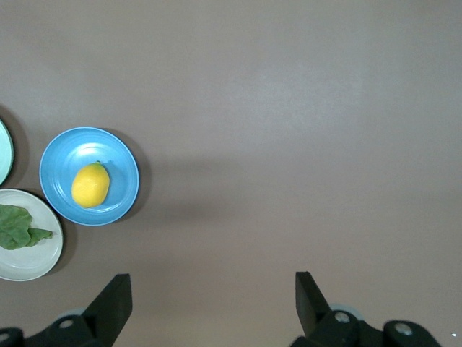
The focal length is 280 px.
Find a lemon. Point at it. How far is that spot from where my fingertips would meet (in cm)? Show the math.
Where the fingertips would meet: pixel (214, 276), depth: about 16.4 cm
Lemon: pixel (90, 184), depth: about 51.0 cm
Ahead = object depth - fingertip depth = 51.0 - 16.4 = 34.6 cm
Right of the fingertips: about -25.0 cm
Down from the fingertips: about -4.1 cm
Distance = sqrt(ahead^2 + right^2 + down^2) = sqrt(34.6^2 + (-25.0)^2 + (-4.1)^2) = 42.9 cm
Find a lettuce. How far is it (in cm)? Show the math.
Pixel: (16, 233)
Edges: (25, 210), (25, 246)
Size in pixels = 246 - 210 = 36 px
Real size: about 7.6 cm
Depth = focal length * real size / size in pixels = 280 * 7.6 / 36 = 59.1 cm
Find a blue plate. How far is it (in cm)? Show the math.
Pixel: (77, 147)
Edges: (40, 176), (138, 176)
Size in pixels = 138 - 40 = 98 px
Real size: about 19.6 cm
Depth = focal length * real size / size in pixels = 280 * 19.6 / 98 = 56.0 cm
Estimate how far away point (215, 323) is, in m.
0.612
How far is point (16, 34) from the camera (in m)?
0.532
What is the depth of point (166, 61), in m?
0.533
